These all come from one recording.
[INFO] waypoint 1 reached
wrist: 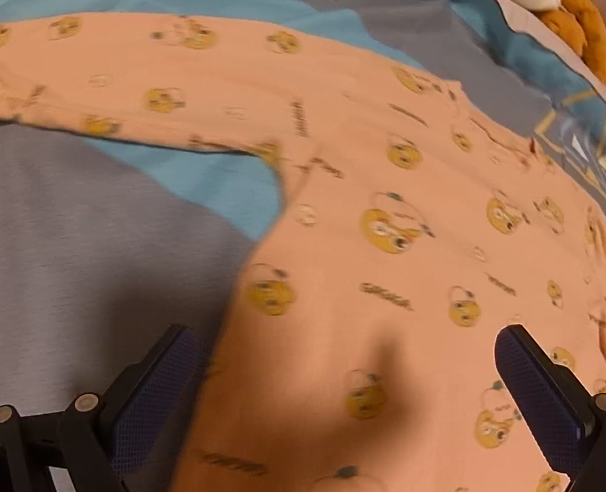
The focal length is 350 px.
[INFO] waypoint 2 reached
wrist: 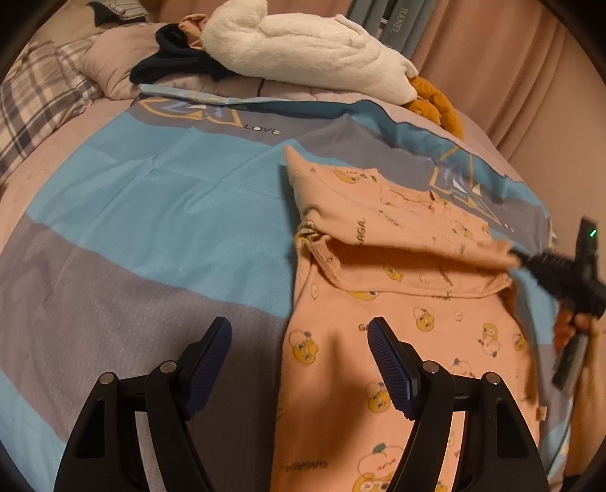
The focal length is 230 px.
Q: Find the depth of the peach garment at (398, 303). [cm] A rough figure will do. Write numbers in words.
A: twenty centimetres
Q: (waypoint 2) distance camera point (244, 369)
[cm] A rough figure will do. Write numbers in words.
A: fourteen centimetres
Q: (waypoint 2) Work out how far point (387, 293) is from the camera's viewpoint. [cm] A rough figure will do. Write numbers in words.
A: twenty centimetres
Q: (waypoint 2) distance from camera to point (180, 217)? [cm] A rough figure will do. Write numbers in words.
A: twenty centimetres
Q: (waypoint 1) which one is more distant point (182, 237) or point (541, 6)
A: point (541, 6)
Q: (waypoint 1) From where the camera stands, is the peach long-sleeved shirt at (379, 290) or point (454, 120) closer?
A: the peach long-sleeved shirt at (379, 290)
